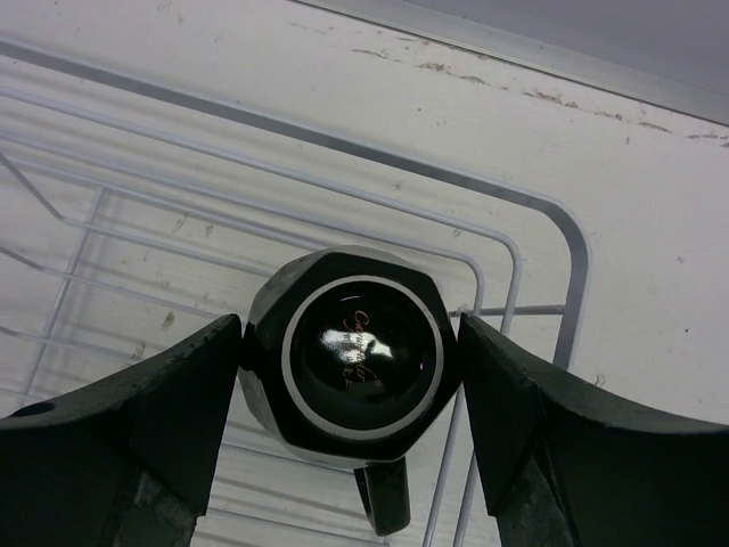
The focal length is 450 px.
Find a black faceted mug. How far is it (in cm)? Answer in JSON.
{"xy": [350, 375], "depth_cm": 12.4}
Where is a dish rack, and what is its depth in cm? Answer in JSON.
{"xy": [89, 162], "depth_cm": 24.7}
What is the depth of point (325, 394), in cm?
12.1
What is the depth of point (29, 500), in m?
0.06
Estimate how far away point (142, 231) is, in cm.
24.7
